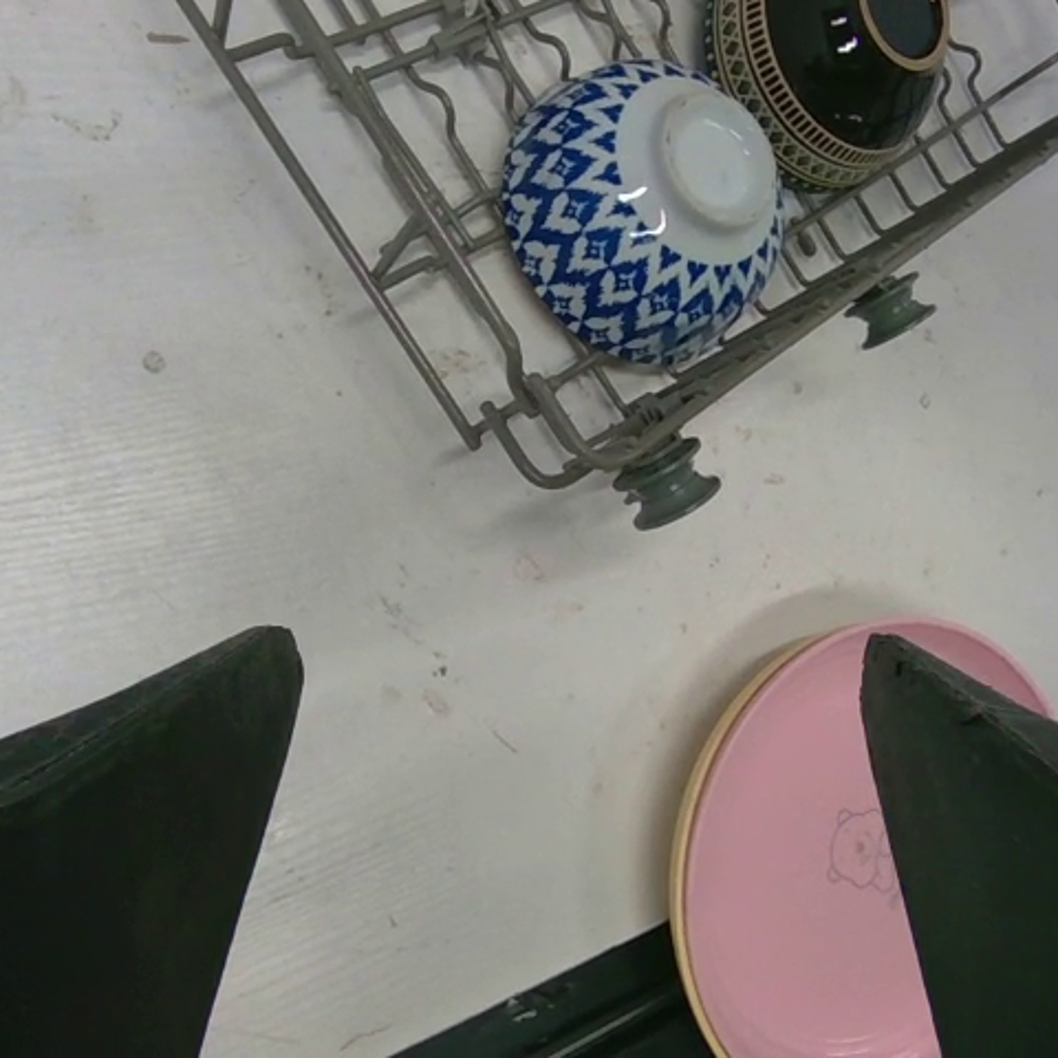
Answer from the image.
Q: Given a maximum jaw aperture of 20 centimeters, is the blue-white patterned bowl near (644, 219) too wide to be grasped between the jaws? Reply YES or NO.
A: NO
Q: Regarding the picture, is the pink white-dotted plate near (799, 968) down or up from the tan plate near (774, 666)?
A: Down
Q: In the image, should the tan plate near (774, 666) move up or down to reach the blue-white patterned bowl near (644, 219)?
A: Up
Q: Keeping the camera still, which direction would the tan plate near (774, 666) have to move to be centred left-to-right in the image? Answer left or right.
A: Left
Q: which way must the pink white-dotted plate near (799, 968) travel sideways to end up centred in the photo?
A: Left
